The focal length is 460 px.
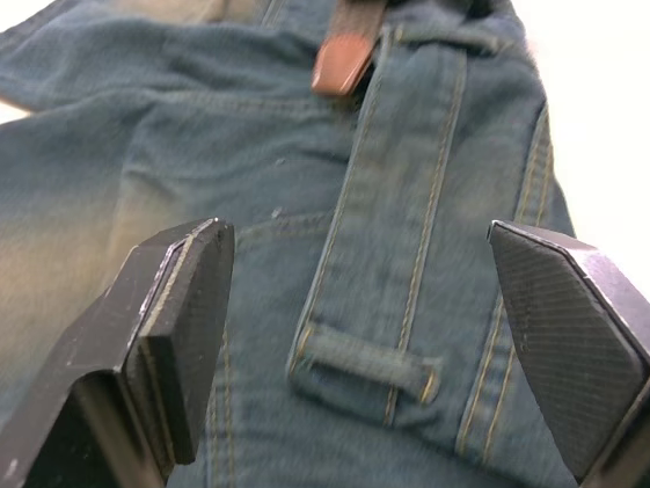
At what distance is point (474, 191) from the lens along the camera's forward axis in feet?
0.701

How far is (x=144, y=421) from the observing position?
0.063 metres

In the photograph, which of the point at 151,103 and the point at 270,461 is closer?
the point at 270,461

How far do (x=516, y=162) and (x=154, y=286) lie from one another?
0.641 feet

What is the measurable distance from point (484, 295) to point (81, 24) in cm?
34.7

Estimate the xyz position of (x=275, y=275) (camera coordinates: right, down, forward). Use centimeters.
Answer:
(-2.3, 1.4, 21.2)

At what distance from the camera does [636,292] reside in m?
0.067

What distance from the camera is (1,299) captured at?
9.60 inches

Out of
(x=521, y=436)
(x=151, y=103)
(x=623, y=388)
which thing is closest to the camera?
(x=623, y=388)

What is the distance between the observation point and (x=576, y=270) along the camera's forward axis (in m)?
0.072

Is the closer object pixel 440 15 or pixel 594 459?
pixel 594 459

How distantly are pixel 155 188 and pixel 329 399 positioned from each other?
0.528 ft

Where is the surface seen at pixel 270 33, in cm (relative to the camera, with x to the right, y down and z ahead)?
(-3.9, -14.9, 31.8)

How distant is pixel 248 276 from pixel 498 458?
0.415ft

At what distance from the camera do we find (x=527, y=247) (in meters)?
0.087

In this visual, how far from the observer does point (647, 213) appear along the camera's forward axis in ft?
0.718

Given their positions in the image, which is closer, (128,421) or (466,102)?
(128,421)

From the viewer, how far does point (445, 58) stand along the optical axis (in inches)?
9.16

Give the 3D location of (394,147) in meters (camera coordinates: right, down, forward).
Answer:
(0.033, -0.047, 0.220)

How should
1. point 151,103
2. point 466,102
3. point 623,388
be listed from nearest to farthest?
point 623,388, point 466,102, point 151,103

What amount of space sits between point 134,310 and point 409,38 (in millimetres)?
223

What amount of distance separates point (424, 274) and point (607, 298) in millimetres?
133

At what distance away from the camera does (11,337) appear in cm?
22.6
